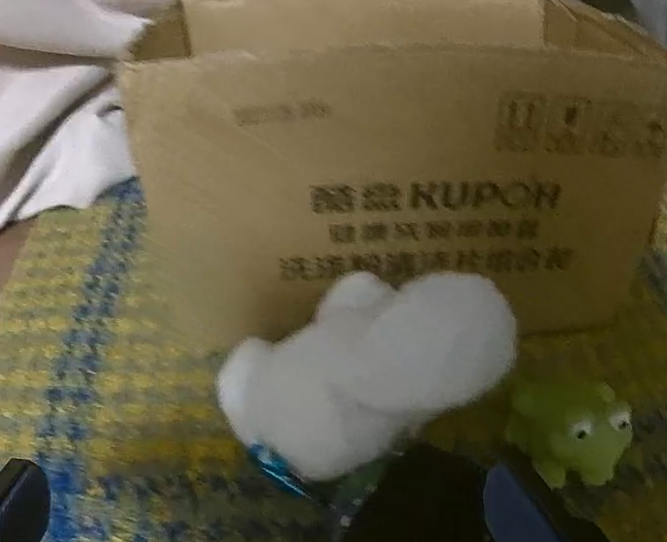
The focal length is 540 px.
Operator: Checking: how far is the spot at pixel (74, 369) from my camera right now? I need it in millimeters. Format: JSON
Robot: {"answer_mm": 258}
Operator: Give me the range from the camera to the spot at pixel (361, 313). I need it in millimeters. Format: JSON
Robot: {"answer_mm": 177}
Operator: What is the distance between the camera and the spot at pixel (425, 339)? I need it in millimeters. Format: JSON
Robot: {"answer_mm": 138}
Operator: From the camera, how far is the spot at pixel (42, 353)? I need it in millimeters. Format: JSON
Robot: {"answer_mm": 268}
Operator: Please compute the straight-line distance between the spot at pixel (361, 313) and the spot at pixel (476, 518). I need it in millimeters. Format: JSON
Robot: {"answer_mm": 76}
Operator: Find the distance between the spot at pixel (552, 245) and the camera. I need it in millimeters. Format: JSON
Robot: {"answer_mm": 227}
